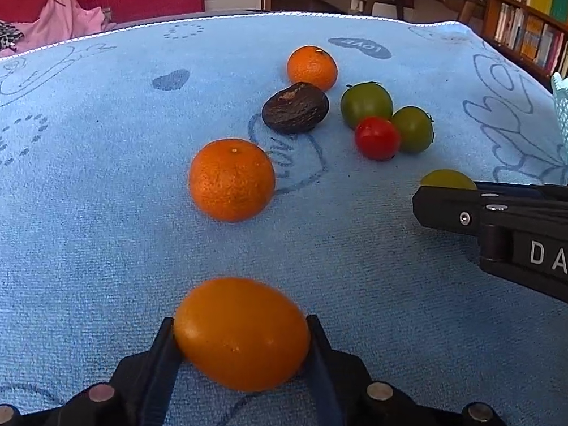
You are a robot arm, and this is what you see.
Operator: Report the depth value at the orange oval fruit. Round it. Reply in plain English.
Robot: In camera coordinates, the orange oval fruit has a depth of 4 in.
